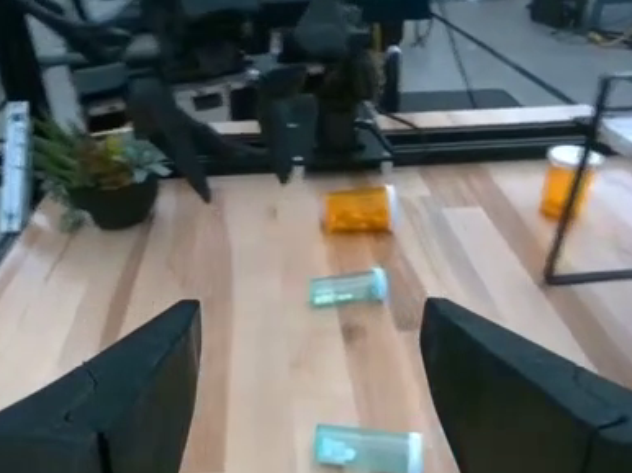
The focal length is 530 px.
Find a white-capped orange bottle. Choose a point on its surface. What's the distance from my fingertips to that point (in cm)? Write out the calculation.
Where the fingertips would meet: pixel (315, 322), depth ≈ 10.9 cm
White-capped orange bottle: pixel (361, 210), depth ≈ 52.5 cm
Ahead = object depth − fingertip depth = 52.5 − 10.9 = 41.6 cm
Right of the fingertips ≈ 8.5 cm
Down from the fingertips ≈ -4.0 cm
Distance = √(ahead² + right² + down²) = √(41.6² + 8.5² + (-4.0)²) = 42.6 cm
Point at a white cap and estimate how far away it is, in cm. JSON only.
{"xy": [564, 154], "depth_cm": 52.5}
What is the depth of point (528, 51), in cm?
391.2
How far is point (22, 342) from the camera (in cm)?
42.7
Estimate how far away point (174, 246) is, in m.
0.534
